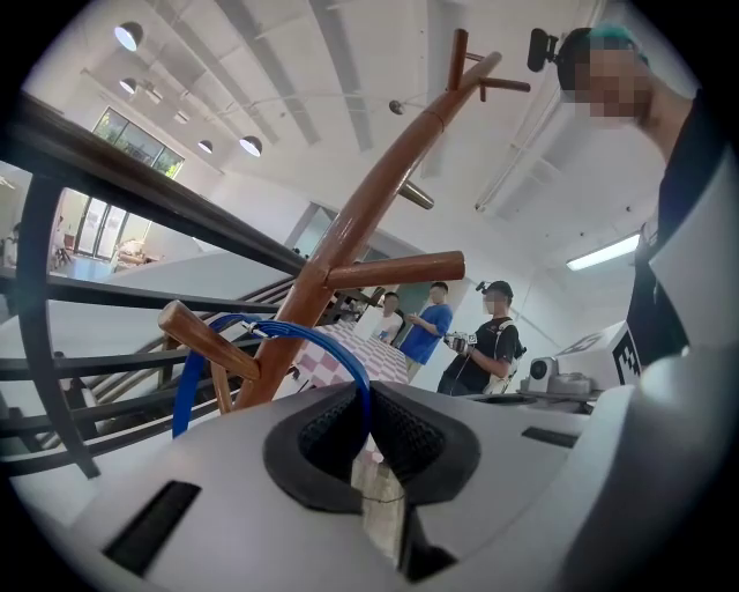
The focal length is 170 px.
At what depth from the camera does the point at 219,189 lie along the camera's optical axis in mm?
3918

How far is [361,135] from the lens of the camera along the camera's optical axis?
8.960 ft

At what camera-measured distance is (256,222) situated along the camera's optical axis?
11.811ft

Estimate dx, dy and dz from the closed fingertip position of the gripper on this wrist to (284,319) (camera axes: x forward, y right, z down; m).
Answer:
(0.013, -0.068, -0.035)

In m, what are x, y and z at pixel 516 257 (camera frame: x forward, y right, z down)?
(2.406, 2.600, -0.652)

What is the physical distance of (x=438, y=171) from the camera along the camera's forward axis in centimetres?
264.6

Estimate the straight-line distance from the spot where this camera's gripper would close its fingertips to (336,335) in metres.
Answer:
0.907

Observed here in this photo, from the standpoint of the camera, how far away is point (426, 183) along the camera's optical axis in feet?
9.373

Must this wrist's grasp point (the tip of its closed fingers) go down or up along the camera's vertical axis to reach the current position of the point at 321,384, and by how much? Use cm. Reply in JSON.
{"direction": "down", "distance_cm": 36.3}

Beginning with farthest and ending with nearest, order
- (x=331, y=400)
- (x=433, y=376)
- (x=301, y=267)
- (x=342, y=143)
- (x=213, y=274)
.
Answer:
(x=342, y=143) > (x=433, y=376) > (x=213, y=274) > (x=301, y=267) > (x=331, y=400)

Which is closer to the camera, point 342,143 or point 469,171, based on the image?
point 469,171

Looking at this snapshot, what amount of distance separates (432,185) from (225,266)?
3.543m

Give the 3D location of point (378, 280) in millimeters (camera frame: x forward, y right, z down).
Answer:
(113, 8, -10)

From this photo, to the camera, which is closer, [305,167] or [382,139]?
[382,139]

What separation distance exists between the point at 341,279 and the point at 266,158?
18.347 feet

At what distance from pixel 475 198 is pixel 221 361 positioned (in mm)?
3755

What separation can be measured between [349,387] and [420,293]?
4425 mm

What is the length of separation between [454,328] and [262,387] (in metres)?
2.897

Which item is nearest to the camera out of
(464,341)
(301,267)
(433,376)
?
(301,267)

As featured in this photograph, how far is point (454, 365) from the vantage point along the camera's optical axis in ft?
3.692

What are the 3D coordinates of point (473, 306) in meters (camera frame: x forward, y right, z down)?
(2.527, 1.741, 0.191)

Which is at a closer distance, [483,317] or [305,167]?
[483,317]

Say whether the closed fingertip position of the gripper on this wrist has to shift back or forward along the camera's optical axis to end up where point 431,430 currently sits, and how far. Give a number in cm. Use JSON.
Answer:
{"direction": "back", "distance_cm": 5.6}

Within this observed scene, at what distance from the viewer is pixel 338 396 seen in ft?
0.276

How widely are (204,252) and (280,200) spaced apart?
2764 millimetres

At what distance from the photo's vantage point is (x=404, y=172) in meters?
0.128

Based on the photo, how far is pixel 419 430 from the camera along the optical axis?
60mm
